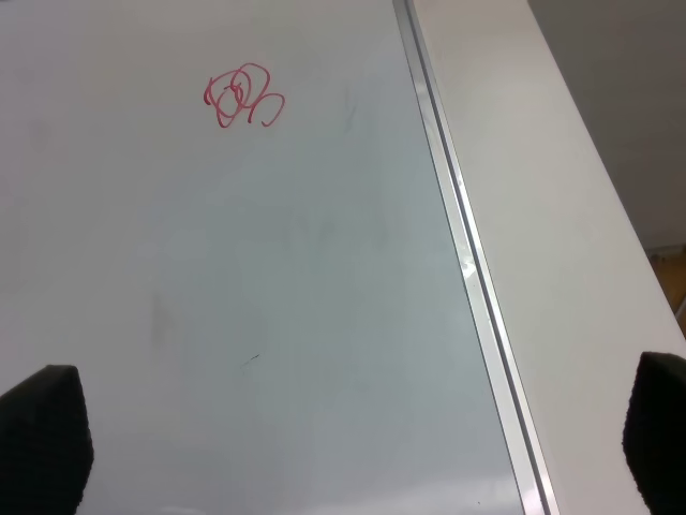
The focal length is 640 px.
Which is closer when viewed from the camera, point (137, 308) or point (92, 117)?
point (137, 308)

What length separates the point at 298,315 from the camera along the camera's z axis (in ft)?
1.414

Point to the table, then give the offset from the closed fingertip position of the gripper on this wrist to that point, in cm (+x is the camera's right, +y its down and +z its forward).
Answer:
(535, 215), offset (13.9, -6.5, 35.9)

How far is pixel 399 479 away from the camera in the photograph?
36.3cm

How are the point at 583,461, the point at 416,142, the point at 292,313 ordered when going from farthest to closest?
1. the point at 416,142
2. the point at 292,313
3. the point at 583,461

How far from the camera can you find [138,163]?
1.722 ft

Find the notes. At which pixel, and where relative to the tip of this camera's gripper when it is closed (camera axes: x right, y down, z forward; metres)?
[243, 96], offset (-0.090, -0.177, 0.454)

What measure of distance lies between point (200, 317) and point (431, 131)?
0.807 ft

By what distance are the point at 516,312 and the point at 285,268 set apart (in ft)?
0.524

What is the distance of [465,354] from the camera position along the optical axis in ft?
1.344

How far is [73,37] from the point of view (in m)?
0.637

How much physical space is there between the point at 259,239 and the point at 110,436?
0.545ft

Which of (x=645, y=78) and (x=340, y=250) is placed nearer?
(x=340, y=250)

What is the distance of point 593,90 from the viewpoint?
98.9 centimetres

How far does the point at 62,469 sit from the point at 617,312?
39.1 cm

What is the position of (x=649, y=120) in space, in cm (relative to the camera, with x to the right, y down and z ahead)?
(49.9, -22.8, 105.6)

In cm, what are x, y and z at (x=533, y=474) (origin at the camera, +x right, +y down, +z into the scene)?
(10.7, 11.9, 36.4)

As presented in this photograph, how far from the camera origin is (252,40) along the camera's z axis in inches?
24.59

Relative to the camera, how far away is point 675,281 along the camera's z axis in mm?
1455
